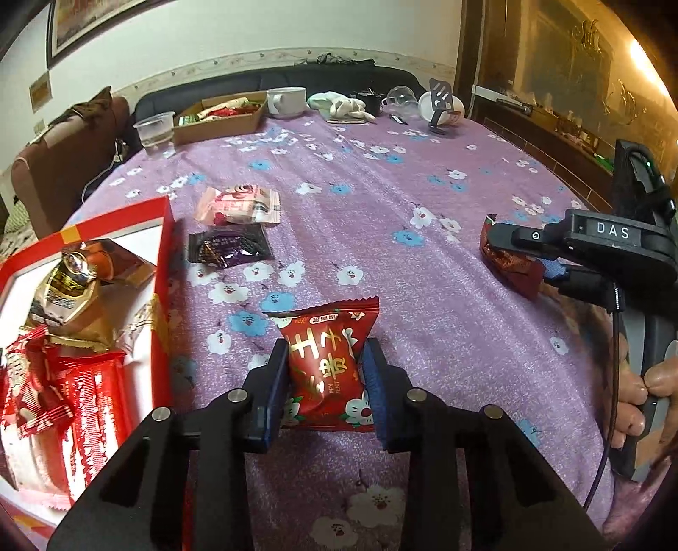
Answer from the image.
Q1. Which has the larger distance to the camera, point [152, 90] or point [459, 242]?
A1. point [152, 90]

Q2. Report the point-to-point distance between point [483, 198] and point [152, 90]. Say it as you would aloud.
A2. one hundred ninety-two centimetres

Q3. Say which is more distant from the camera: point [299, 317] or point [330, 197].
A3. point [330, 197]

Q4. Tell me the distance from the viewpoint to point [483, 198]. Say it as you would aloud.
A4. twenty-seven centimetres

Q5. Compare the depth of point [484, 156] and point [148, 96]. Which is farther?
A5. point [148, 96]

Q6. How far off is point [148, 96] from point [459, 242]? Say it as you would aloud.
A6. one hundred eighty-one centimetres

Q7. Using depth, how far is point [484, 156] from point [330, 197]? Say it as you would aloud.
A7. thirty-six centimetres

